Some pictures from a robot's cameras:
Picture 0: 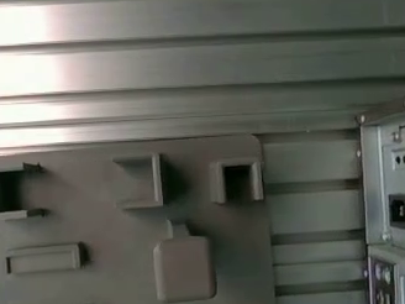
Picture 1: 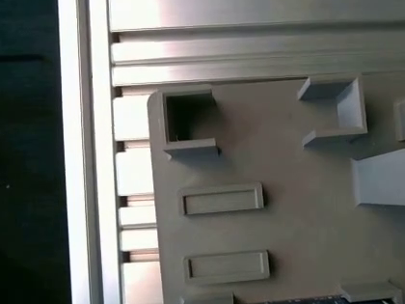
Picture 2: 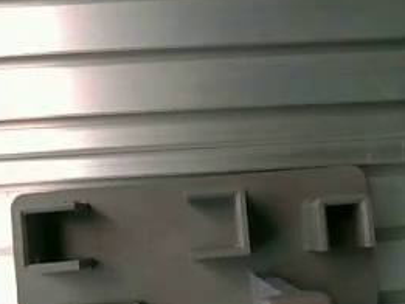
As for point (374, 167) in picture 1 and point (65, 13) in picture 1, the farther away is point (65, 13) in picture 1.
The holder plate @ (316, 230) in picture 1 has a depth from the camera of 10.2 in.
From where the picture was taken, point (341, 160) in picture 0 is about 15.3 in away.
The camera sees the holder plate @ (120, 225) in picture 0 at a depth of 14.5 in.
